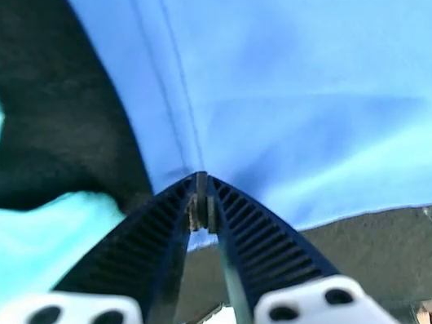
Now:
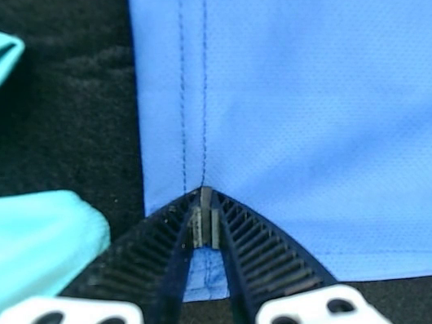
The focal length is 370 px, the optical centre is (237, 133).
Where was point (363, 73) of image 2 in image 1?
[307, 82]
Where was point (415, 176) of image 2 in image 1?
[356, 154]
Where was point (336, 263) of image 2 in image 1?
[292, 223]
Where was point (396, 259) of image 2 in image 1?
[341, 213]
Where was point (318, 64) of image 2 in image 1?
[263, 83]
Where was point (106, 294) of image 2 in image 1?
on the gripper
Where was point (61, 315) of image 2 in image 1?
on the gripper
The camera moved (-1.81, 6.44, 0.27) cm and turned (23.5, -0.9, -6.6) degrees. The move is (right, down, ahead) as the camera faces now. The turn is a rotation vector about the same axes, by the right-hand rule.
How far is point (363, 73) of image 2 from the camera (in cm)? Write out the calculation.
In image 1: (307, 82)
Lens distortion: small
With the camera's turn undone = (307, 82) rotated by (-23.5, 0.9, 6.6) degrees = (312, 246)
Shift in y = 246 − 73 = 173 px
Pixels from centre = 246 − 133 = 113 px
Depth = (focal length × move down − pixels from centre × move ahead) / shift = (370 × 6.44 − 113 × 0.27) / 173 = (2382.8 − 30.51) / 173 = 2352.29 / 173 = 13.6 cm
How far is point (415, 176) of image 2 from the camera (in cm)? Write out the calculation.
In image 1: (356, 154)
Lens distortion: small
With the camera's turn undone = (356, 154) rotated by (-23.5, 0.9, 6.6) degrees = (365, 337)
Shift in y = 337 − 176 = 161 px
Pixels from centre = 337 − 133 = 204 px
Depth = (focal length × move down − pixels from centre × move ahead) / shift = (370 × 6.44 − 204 × 0.27) / 161 = (2382.8 − 55.08) / 161 = 2327.72 / 161 = 14.5 cm
